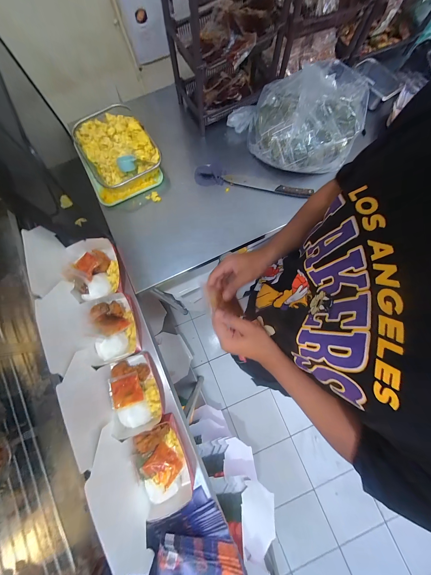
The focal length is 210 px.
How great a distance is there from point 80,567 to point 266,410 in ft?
3.579

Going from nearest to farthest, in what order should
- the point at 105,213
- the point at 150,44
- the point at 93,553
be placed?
1. the point at 93,553
2. the point at 105,213
3. the point at 150,44

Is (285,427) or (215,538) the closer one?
(215,538)

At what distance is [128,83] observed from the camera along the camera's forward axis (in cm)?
82.6

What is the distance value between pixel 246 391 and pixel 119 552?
0.997 meters

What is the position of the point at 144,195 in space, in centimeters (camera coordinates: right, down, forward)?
(-22.7, -29.5, 66.7)

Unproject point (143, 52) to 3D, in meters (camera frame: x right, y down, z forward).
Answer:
(-0.260, -0.848, 0.747)

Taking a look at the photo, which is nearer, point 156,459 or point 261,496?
point 156,459

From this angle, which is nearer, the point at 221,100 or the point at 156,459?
the point at 156,459

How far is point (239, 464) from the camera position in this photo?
836 mm

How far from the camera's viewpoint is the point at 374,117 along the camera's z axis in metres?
0.712

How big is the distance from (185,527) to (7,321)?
24.54 inches

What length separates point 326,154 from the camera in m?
0.586

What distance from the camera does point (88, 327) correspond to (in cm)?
54.5

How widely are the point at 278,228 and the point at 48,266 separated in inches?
26.59

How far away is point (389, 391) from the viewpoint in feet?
0.600

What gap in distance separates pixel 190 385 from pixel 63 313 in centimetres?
86.5

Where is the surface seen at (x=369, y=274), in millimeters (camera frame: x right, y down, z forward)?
(157, -13, 212)

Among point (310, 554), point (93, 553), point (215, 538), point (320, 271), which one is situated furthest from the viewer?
point (310, 554)

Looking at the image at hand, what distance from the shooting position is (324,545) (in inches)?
44.52

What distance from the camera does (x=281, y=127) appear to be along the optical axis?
1.922 feet

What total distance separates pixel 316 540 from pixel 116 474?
1.398 meters

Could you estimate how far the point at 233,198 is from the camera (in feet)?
2.205
